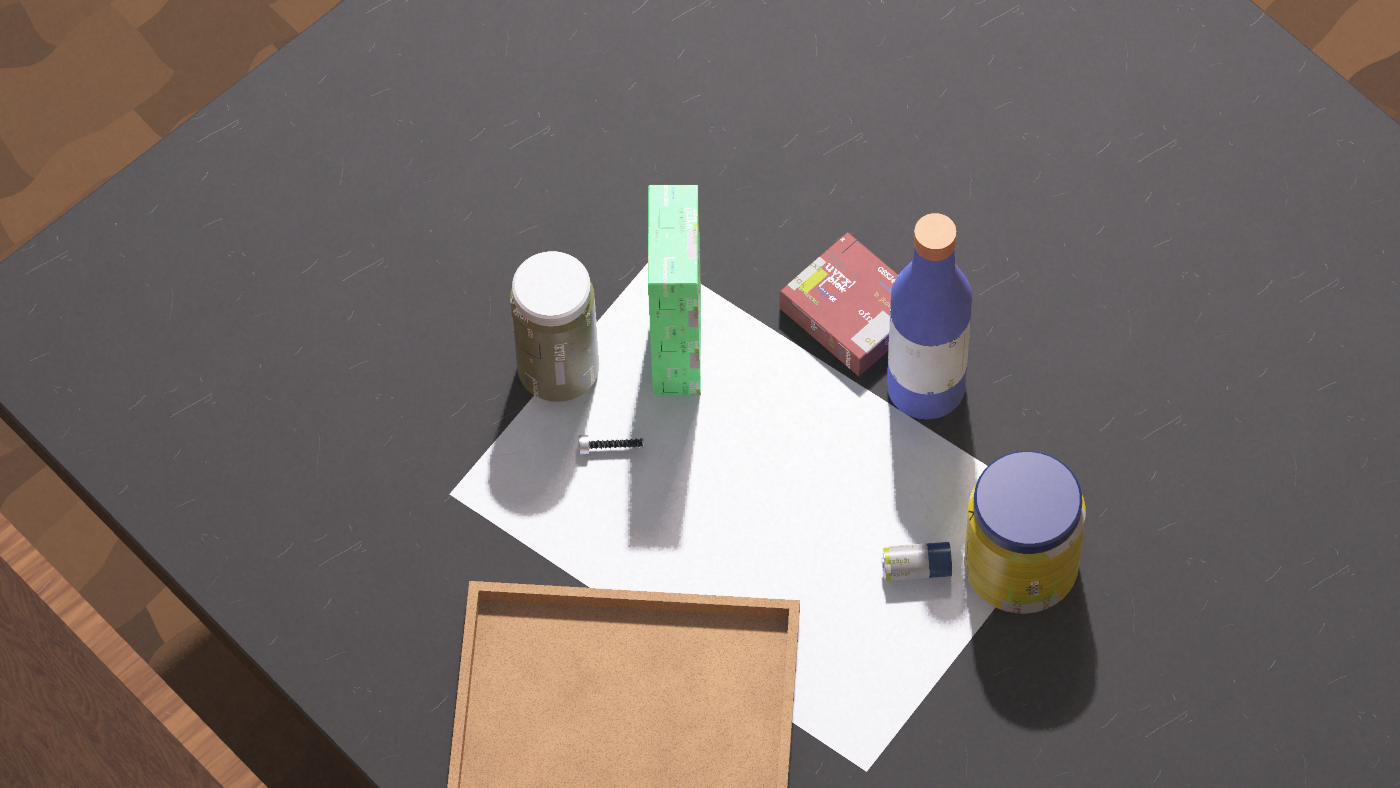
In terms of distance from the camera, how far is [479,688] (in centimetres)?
338.0

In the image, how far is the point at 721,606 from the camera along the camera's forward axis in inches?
133.67

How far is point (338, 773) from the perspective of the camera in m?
4.03

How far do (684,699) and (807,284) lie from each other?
0.35 metres

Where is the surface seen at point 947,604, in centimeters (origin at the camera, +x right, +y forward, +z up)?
(18.5, 341.0, -15.7)

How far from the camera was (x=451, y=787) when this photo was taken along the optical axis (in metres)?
3.33

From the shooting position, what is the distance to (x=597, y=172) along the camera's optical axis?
3.60 m

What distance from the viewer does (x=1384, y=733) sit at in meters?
3.35

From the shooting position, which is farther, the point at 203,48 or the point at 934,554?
the point at 203,48

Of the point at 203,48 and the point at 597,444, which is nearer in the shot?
the point at 597,444

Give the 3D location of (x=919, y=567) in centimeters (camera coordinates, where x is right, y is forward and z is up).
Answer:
(16.3, 340.1, -12.9)

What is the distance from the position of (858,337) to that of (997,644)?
26.7cm

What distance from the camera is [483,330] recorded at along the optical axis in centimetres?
352.9

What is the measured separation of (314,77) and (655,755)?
653mm

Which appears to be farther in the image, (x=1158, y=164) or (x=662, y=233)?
(x=1158, y=164)

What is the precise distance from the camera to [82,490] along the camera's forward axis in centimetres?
347.1

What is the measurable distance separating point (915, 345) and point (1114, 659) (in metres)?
0.28
